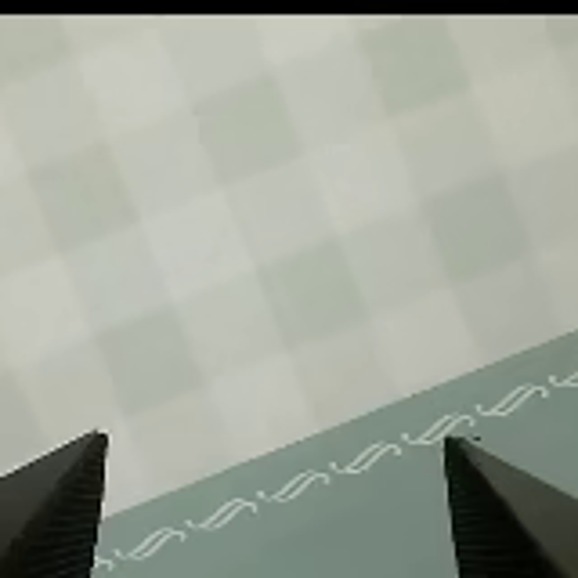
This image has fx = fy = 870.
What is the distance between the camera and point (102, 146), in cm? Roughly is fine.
39 cm
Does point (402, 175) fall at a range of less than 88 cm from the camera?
yes
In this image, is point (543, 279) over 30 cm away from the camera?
yes
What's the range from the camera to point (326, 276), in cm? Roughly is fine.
38 cm
